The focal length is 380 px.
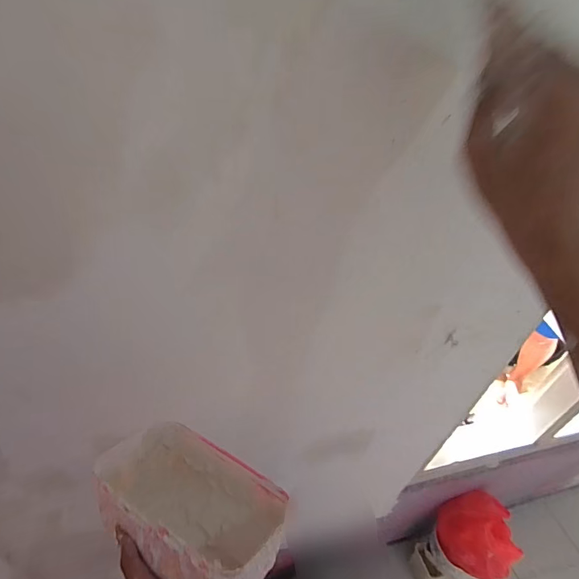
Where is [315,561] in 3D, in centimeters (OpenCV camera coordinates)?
(8.3, 92.8, 122.9)

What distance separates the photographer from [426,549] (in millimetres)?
1282

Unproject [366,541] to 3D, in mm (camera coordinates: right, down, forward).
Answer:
(252, 851, 1229)

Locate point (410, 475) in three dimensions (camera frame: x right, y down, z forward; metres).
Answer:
(0.319, 0.507, 1.004)

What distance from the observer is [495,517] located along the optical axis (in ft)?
3.94

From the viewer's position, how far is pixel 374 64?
0.31 m

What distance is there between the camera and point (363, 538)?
4.044 ft

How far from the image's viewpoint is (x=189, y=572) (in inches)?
11.61

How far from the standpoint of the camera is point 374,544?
1.23 m

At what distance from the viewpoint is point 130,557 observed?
1.074 ft

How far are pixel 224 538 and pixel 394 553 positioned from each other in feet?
3.79

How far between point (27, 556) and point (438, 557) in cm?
126.6

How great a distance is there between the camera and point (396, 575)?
4.007 ft

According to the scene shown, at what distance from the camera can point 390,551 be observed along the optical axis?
4.043ft
